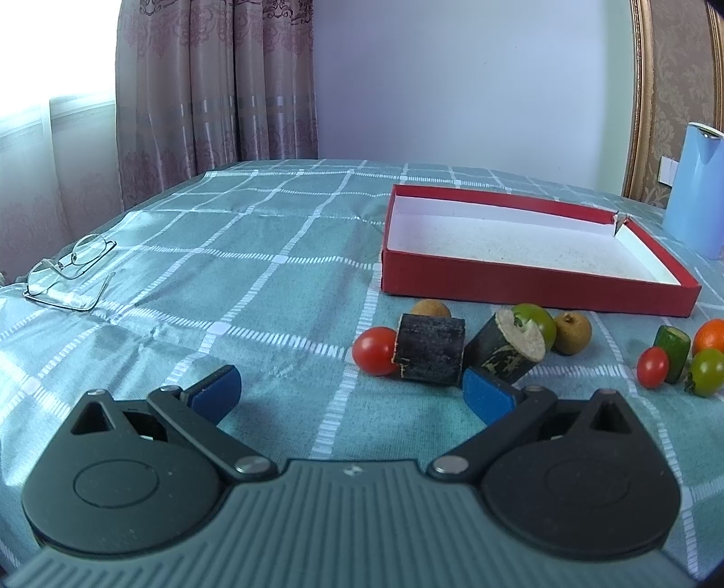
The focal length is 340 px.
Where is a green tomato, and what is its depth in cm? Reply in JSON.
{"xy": [526, 311], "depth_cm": 17.7}
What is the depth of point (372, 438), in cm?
13.4
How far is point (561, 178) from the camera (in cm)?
99.0
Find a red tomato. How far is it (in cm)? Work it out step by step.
Position in the image: (373, 350)
Endpoints: (373, 327), (374, 375)
Span in pixels = √((374 - 373)² + (375 - 327)²) = 48 px
Real span ≈ 2.5 cm
Distance from the camera = focal length · real span / span in pixels = 340 · 2.5 / 48 = 17.7 cm
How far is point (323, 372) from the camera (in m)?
0.175
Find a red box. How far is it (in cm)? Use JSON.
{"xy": [451, 244], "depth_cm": 31.6}
